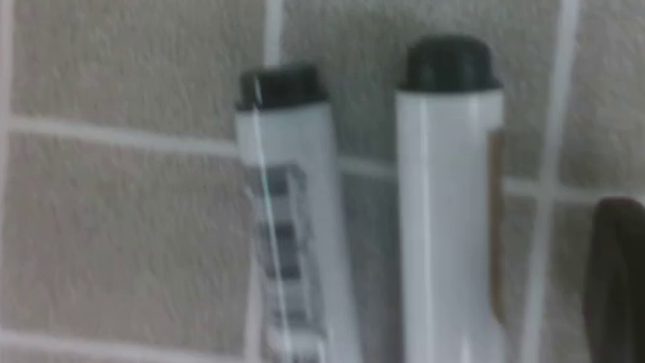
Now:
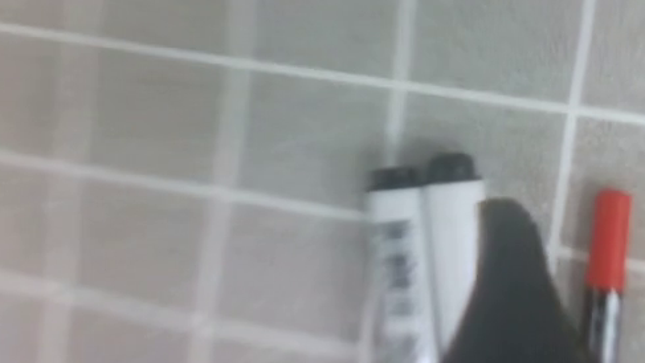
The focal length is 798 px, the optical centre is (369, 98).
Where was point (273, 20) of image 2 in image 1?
out of view
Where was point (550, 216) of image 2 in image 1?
[541, 131]
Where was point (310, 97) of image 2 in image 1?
out of view
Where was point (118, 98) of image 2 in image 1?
out of view
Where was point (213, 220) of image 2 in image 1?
out of view
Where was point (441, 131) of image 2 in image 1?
out of view
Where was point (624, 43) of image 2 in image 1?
out of view
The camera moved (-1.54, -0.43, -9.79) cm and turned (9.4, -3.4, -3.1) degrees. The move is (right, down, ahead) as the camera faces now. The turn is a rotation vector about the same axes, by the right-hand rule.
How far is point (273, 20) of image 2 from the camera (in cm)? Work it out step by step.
Same point in image 1: out of view, so can't triangulate
Estimated depth ≈ 24.4 cm
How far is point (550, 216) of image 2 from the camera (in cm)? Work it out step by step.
Same point in image 1: (541, 131)
Lens distortion: small
Without the rotation = (541, 131) rotated by (-9.4, 3.4, 3.1) degrees = (590, 277)
Shift in y = 277 - 216 = 61 px
Pixels from centre = 277 - 98 = 179 px
Depth = (focal length · move down - pixels from centre · move ahead) / shift = (798 · (-0.43) - 179 · (-9.79)) / 61 = (-343.14 - (-1752.41)) / 61 = 1409.27 / 61 = 23.1 cm
